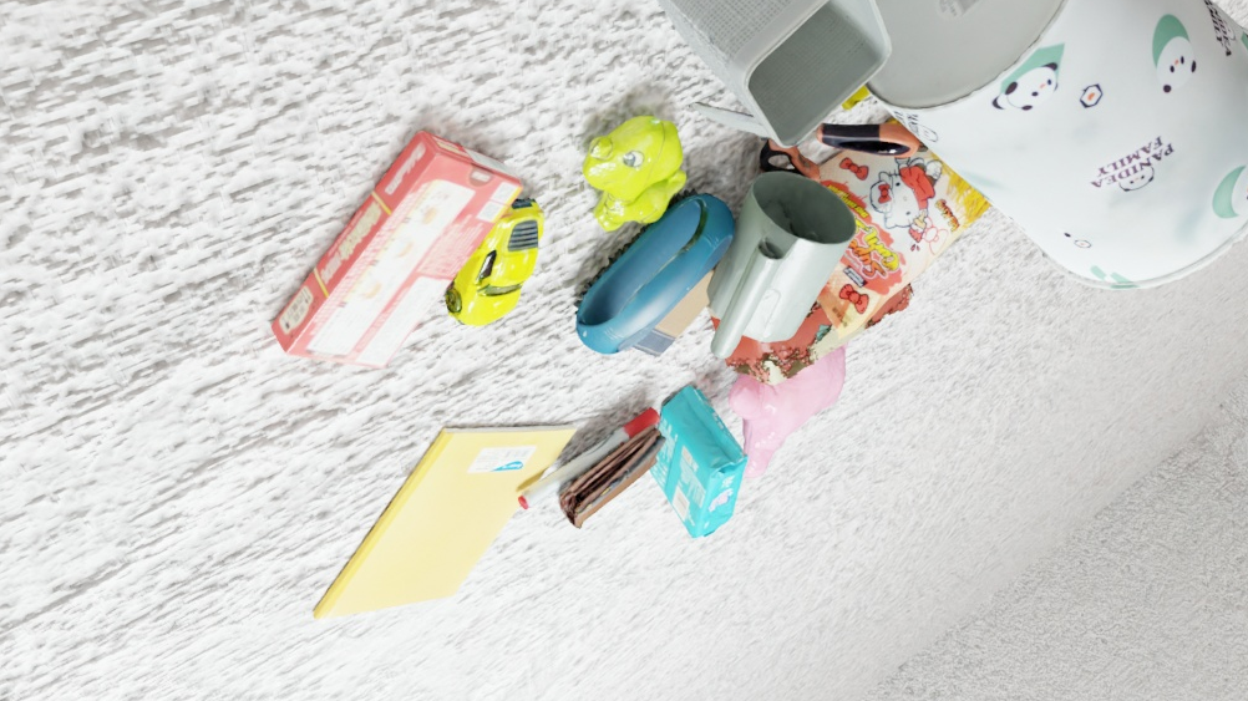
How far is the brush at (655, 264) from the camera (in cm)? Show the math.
Opposite edges: (726, 204), (591, 350)
True size parallel to the image plane ≈ 14.2 cm
Size in pixels = √((726 − 591)² + (350 − 204)²) = 199 px
Focal length ≈ 1140 px
Depth = focal length × true size / size in pixels = 1140 × 14.2 / 199 = 81.3 cm
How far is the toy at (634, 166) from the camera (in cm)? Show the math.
Opposite edges: (639, 115), (639, 224)
True size parallel to the image plane ≈ 7.3 cm
Size in pixels = 224 − 115 = 109 px
Depth = focal length × true size / size in pixels = 1140 × 7.3 / 109 = 76.3 cm
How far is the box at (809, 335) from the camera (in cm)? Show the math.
Opposite edges: (754, 377), (908, 285)
True size parallel to the image plane ≈ 15.4 cm
Size in pixels = √((908 − 754)² + (377 − 285)²) = 179 px
Depth = focal length × true size / size in pixels = 1140 × 15.4 / 179 = 98.1 cm
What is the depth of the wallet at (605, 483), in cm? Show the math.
Opposite edges: (564, 514), (661, 434)
True size parallel to the image plane ≈ 11.2 cm
Size in pixels = √((661 − 564)² + (514 − 434)²) = 126 px
Depth = focal length × true size / size in pixels = 1140 × 11.2 / 126 = 101.3 cm
